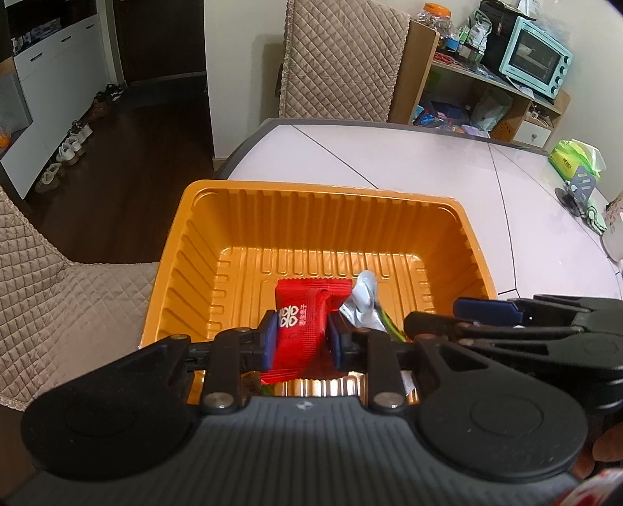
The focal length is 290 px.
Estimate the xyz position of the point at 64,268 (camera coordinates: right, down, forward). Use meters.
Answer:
(-0.646, 0.060, 0.584)

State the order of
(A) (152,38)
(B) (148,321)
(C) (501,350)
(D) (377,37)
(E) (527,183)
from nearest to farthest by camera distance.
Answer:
(C) (501,350) < (B) (148,321) < (E) (527,183) < (D) (377,37) < (A) (152,38)

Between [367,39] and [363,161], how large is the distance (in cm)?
74.3

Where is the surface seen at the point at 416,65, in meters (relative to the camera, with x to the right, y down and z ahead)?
(0.388, -0.622, 0.806)

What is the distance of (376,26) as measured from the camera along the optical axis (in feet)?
2.556

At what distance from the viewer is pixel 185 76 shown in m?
2.238

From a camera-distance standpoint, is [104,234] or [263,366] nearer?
[263,366]

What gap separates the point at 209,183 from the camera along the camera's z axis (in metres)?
0.254

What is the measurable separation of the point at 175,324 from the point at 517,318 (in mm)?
241

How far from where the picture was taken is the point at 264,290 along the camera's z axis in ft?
0.880

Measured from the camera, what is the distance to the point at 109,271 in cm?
60.8

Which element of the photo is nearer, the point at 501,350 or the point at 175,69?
the point at 501,350

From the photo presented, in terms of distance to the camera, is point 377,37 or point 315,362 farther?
point 377,37

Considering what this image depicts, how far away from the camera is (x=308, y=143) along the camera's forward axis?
0.421 metres

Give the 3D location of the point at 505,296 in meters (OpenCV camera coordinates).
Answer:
(0.247, 0.062, 0.290)

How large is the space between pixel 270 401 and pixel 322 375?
8.1 cm

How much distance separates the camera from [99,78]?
70.62 inches

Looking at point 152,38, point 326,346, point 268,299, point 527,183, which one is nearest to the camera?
point 326,346

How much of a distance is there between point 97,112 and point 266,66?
5.619ft

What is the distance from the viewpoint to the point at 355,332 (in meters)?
0.110

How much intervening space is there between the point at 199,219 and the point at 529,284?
41.1 cm

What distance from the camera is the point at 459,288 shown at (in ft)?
0.803

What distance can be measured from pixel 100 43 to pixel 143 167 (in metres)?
1.636
